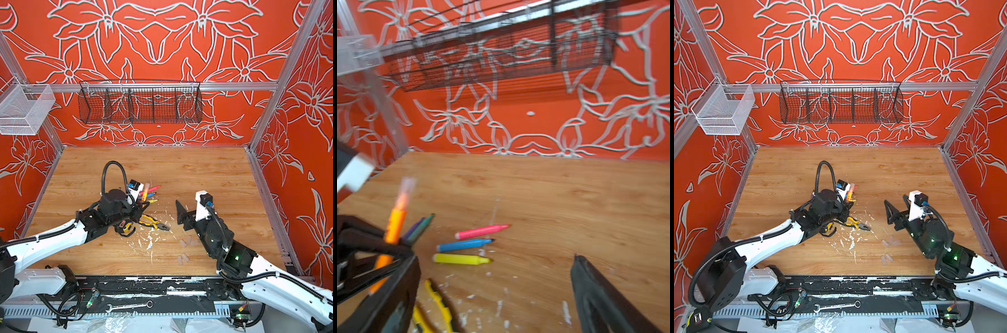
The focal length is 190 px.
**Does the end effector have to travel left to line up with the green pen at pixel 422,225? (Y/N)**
Y

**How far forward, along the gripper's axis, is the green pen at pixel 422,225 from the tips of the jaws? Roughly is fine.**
Approx. 29 centimeters

